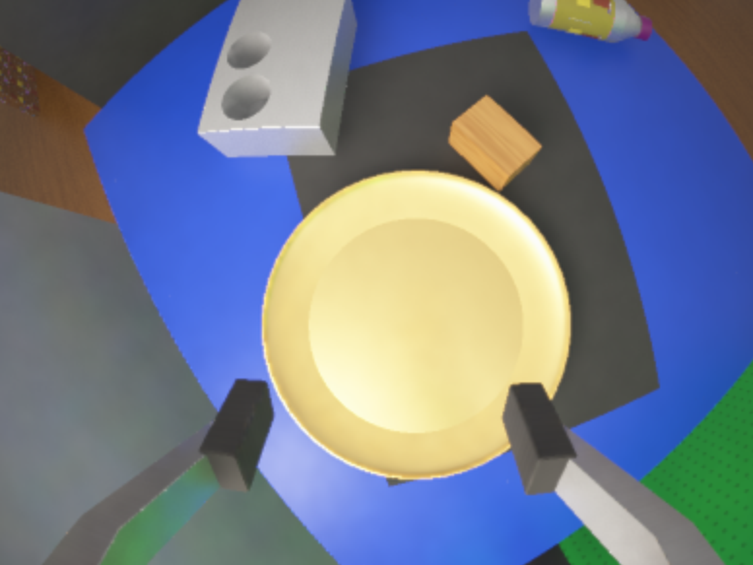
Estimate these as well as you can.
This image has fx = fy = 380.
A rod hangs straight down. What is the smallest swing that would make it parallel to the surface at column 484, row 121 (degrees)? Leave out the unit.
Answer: 90
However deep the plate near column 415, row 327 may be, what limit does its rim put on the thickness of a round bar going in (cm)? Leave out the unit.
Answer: 26
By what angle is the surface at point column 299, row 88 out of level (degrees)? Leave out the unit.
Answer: 0
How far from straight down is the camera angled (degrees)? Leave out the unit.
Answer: 7
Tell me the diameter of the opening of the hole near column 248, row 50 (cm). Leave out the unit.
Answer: 5
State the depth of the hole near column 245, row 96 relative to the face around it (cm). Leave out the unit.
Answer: 4
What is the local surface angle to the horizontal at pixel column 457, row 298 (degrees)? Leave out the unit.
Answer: 0
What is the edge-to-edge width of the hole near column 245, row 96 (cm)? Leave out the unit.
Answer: 5
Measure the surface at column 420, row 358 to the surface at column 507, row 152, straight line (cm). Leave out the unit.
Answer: 19
